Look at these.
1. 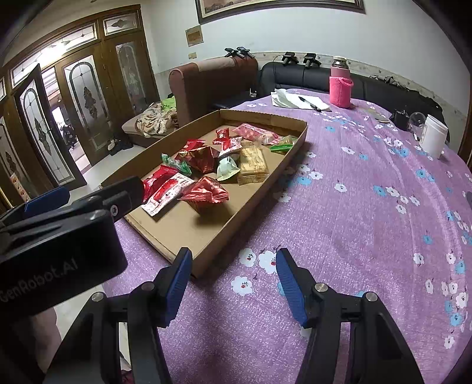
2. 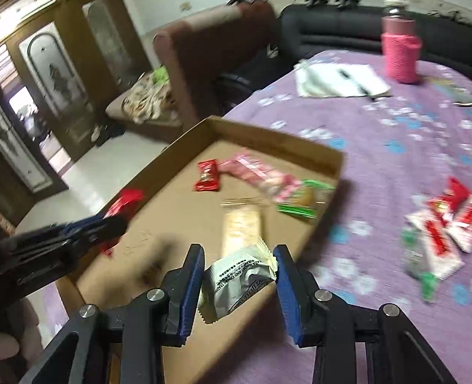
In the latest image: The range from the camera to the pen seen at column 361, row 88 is 0.37 meters.
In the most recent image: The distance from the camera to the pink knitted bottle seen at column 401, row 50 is 0.31 meters.
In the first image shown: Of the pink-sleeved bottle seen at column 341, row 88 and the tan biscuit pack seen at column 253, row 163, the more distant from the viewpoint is the pink-sleeved bottle.
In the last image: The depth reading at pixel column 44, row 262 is 0.10 meters.
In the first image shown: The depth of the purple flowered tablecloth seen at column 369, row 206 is 0.19 meters.
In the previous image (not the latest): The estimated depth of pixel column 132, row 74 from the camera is 2.12 meters.
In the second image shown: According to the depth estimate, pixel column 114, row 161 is 2.10 meters from the camera.
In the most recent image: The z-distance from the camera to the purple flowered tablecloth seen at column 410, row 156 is 0.23 meters.
